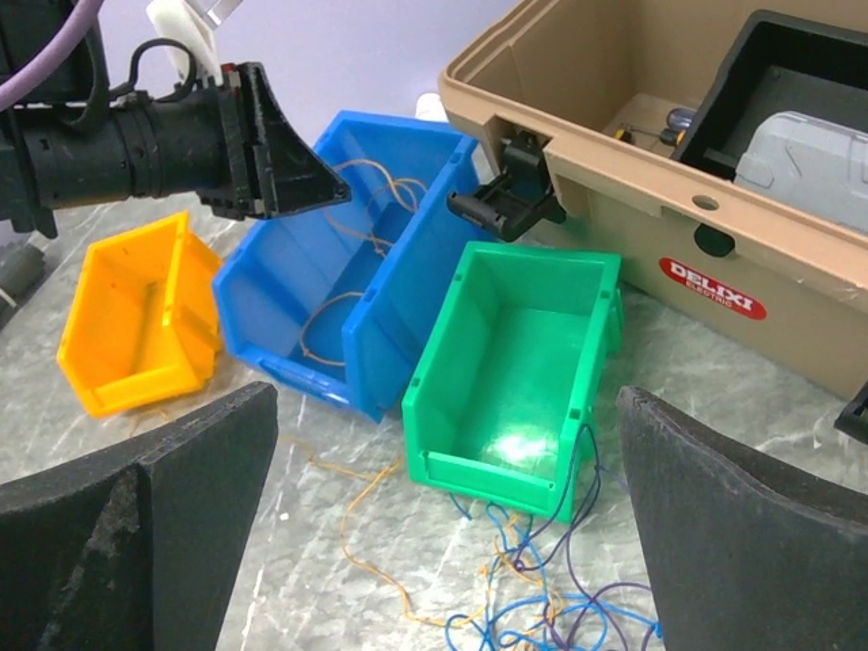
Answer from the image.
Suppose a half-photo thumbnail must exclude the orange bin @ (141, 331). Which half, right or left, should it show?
Right.
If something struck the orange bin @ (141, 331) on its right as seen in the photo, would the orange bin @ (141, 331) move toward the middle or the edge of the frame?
The edge.
